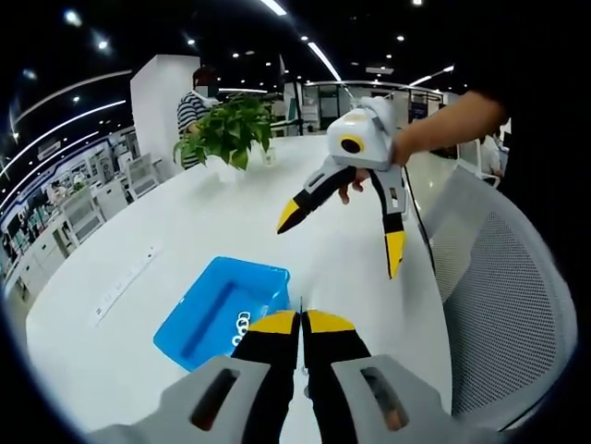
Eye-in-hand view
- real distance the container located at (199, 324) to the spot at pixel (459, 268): 443 millimetres
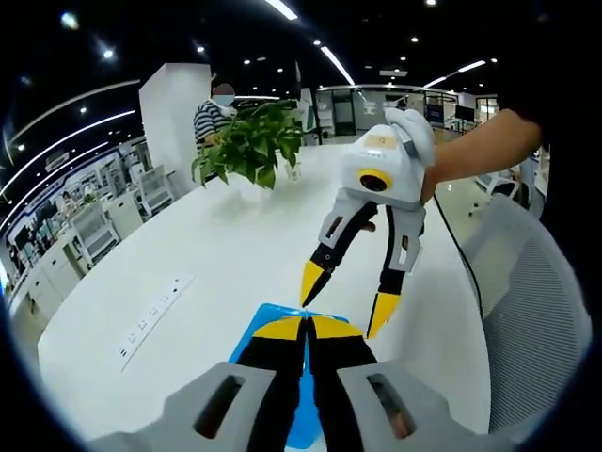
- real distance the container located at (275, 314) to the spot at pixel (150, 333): 270 millimetres
